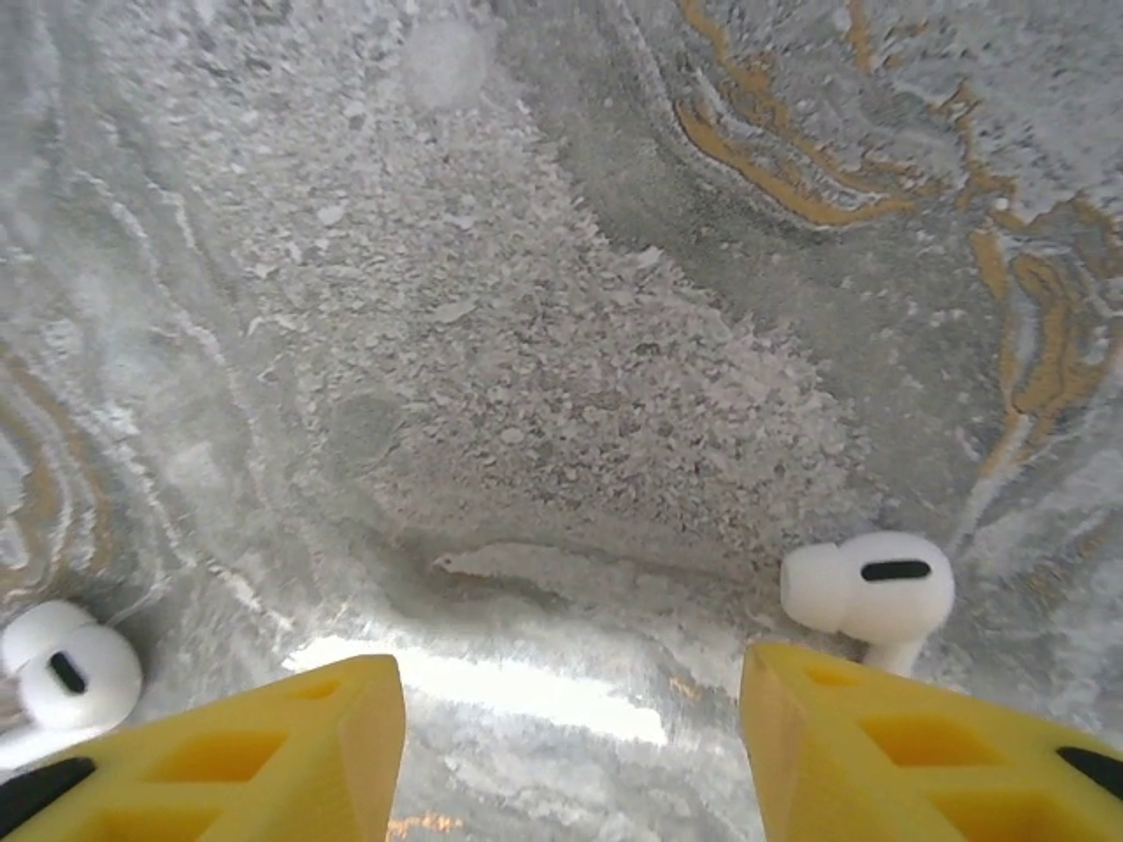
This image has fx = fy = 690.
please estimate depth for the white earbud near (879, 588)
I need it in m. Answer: 0.101 metres
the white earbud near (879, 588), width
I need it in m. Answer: 0.022 metres
